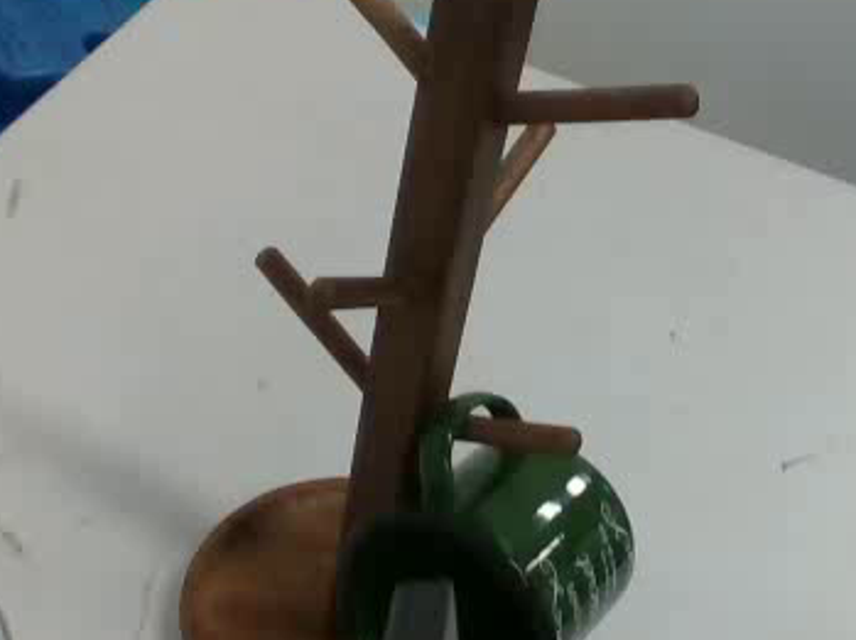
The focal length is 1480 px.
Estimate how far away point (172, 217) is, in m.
0.775
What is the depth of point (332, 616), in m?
0.606
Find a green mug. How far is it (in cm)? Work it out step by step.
Pixel: (528, 533)
Edges: (411, 512), (587, 633)
Apparent size = √((587 - 411)² + (633 - 512)²) = 214 px
Real size ≈ 7.6 cm
Depth = focal length · real size / apparent size = 1480 · 7.6 / 214 = 52.6 cm
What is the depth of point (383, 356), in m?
0.496
